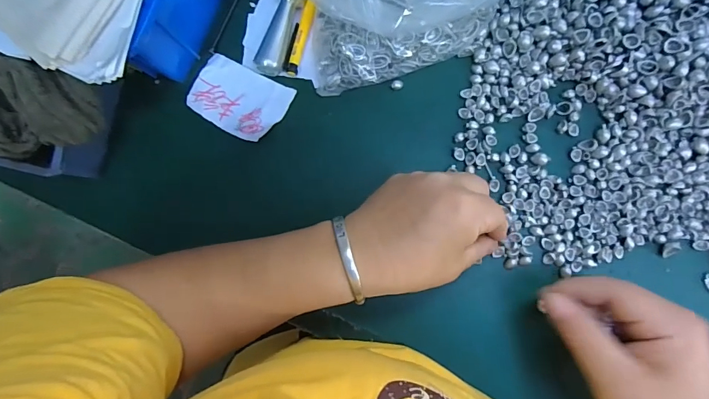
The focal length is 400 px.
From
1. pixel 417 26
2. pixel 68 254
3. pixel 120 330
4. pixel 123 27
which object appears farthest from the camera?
pixel 68 254

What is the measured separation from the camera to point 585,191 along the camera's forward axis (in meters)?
0.30

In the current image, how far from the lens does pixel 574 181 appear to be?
11.76 inches

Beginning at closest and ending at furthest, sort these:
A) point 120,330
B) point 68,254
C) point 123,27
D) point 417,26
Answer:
point 120,330 → point 123,27 → point 417,26 → point 68,254

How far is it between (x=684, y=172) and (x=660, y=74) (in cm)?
7.4

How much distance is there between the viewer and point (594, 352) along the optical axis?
0.751 ft

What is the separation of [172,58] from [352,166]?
15.7 centimetres

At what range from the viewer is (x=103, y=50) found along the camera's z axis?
230 mm

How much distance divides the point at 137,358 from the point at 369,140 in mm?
216

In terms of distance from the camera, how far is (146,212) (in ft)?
1.04

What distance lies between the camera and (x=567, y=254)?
0.966 ft

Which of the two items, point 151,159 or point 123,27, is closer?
point 123,27

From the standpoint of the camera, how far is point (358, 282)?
0.759 ft

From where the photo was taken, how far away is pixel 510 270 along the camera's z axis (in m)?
0.30

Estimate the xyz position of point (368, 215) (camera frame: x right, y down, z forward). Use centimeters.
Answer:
(0.9, 1.0, 24.4)

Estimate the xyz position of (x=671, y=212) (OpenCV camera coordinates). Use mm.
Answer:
(233, 9, 291)

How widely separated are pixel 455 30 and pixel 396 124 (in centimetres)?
8.2

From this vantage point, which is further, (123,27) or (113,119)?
(113,119)

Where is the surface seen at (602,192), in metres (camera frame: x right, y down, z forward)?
(0.185, -0.005, 0.296)

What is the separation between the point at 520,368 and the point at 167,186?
0.31 meters

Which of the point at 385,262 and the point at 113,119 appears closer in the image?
the point at 385,262

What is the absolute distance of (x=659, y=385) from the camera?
0.21m

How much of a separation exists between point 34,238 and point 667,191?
150.8cm
